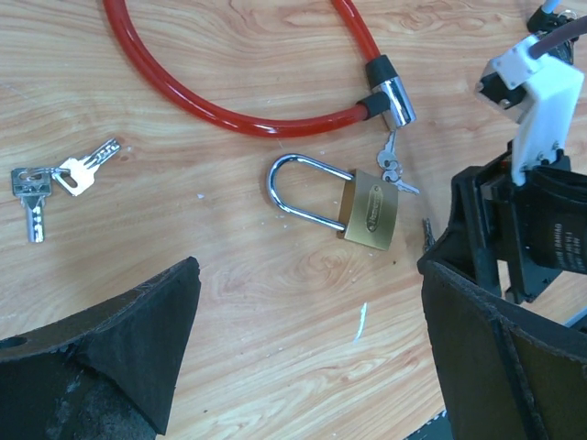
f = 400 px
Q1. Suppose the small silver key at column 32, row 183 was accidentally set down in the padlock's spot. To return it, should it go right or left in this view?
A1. left

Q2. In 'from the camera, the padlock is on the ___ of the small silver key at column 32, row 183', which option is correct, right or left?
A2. right

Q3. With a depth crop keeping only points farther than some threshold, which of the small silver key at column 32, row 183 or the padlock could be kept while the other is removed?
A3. the padlock

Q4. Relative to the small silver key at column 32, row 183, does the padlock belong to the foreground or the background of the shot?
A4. the background

